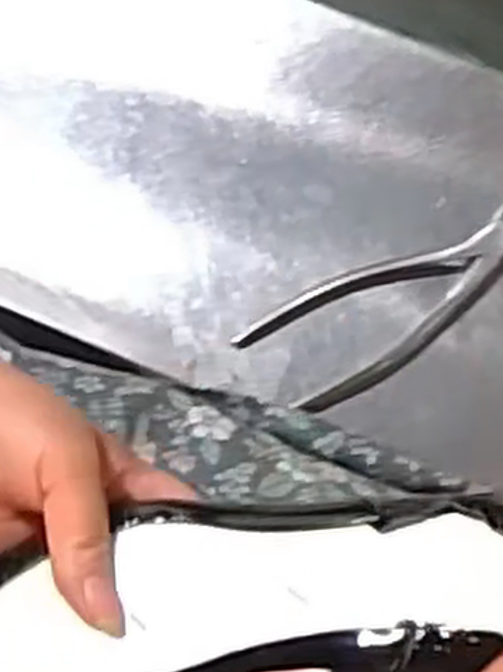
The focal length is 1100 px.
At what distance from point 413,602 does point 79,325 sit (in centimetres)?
22.4

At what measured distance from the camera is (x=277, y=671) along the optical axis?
412mm

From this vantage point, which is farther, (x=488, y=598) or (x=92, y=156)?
(x=92, y=156)

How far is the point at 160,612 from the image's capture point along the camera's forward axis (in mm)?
414

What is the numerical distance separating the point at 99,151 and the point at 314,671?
0.973 ft

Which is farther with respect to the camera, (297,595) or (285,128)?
(285,128)

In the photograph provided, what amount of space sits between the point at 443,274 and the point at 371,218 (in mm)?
47

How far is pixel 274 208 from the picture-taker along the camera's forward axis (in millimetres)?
577

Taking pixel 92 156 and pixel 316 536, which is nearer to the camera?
pixel 316 536

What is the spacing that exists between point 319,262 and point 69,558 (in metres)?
0.228

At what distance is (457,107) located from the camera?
1.921 feet

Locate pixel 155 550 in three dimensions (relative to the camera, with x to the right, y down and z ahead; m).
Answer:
(-0.037, 0.082, 0.424)

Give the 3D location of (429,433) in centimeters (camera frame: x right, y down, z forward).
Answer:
(8.9, 4.9, 56.0)

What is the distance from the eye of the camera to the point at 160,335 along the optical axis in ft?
1.806

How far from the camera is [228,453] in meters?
0.504

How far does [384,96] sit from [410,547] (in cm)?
26.8

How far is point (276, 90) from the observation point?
1.915 ft

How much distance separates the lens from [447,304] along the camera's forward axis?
1.874ft

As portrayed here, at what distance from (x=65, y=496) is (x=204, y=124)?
0.248 metres

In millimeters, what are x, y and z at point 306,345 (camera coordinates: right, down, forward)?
(28, 4, 563)

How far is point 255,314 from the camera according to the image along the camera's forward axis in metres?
0.559
